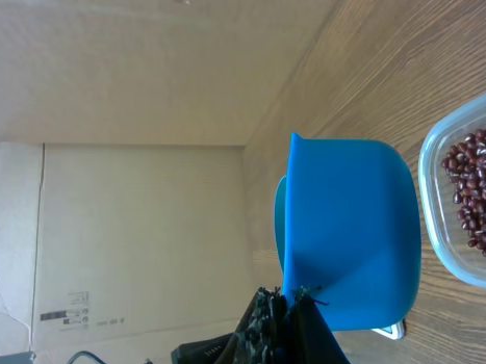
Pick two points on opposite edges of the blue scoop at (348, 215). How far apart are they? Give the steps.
Actual span ≈ 6.2 cm
Endpoints: (348, 140), (348, 329)
Apparent span = 329 - 140 = 189 px
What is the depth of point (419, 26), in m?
0.350
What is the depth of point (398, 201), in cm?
10.6
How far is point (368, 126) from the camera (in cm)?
45.3
